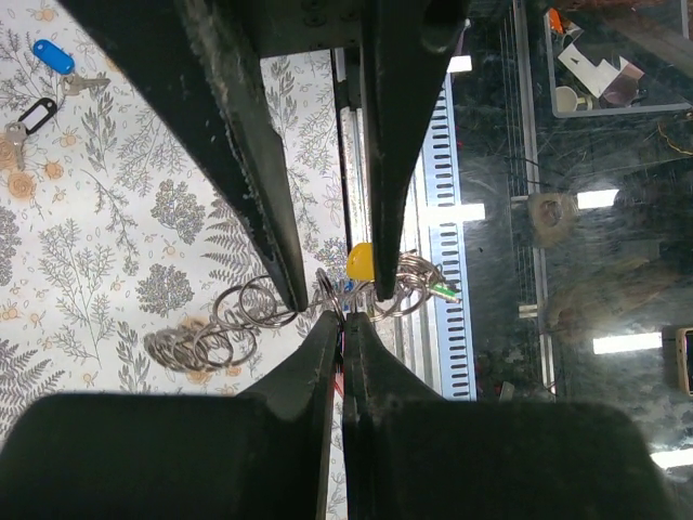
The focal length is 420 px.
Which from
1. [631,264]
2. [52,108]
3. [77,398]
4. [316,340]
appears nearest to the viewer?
[77,398]

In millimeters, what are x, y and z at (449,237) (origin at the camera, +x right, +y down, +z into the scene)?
(115, -32, 482)

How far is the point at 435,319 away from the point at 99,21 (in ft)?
1.476

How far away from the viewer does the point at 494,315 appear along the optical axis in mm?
486

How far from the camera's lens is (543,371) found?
489 millimetres

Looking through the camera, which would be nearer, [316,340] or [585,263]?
[316,340]

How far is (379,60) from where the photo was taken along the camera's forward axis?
0.076 meters

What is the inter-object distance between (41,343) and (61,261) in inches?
3.70

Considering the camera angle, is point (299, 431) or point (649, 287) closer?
point (299, 431)

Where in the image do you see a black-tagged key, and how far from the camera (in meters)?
(33, 114), 0.455 meters

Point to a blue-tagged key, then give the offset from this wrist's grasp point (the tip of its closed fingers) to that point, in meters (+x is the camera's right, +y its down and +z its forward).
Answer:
(53, 55), offset (-0.318, -0.247, 0.303)

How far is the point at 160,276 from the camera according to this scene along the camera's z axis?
0.467 meters

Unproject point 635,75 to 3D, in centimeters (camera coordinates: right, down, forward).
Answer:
(34.0, -22.6, 49.4)

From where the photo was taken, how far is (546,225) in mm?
488

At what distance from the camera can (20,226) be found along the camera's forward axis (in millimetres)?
459

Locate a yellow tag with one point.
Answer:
(360, 261)

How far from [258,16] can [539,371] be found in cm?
49.1

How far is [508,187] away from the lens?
19.10 inches

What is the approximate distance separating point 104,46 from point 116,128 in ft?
1.518

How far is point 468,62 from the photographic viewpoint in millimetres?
482

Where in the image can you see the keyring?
(233, 323)

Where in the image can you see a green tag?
(444,290)
